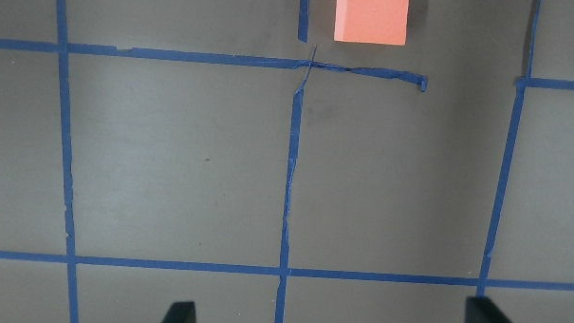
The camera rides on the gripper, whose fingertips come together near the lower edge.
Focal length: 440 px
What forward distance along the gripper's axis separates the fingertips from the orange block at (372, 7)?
0.247 metres.
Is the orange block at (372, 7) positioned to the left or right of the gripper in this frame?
Right.
